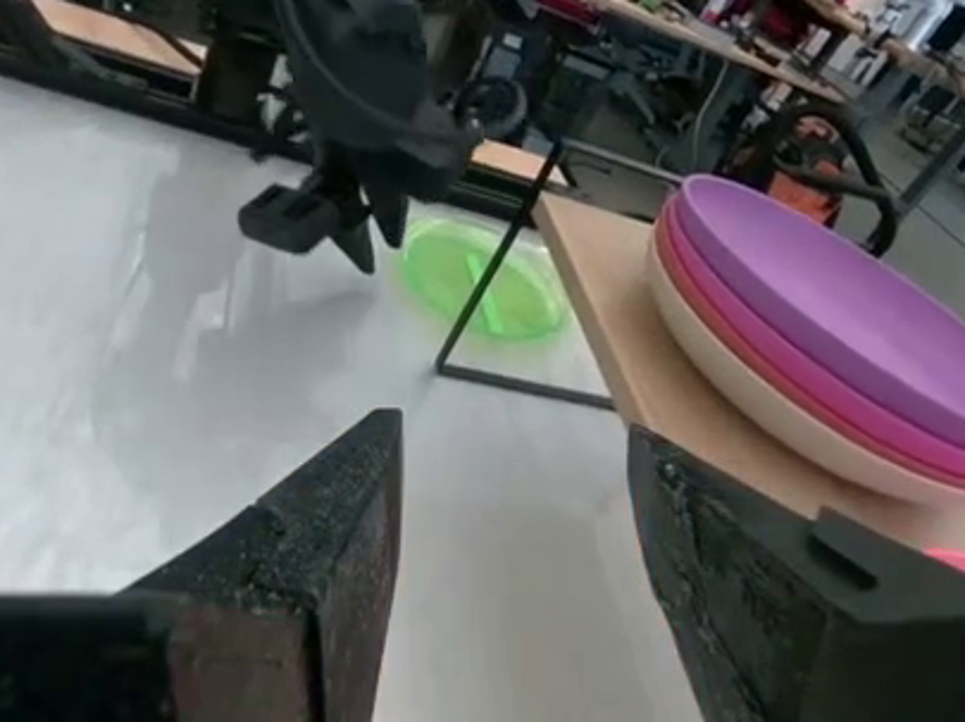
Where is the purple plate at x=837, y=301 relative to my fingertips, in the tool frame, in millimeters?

right 195 mm, down 80 mm and forward 269 mm

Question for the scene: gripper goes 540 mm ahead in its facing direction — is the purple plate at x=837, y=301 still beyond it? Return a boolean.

false

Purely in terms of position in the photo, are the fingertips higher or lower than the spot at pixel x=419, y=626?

higher

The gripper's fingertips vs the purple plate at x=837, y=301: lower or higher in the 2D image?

lower

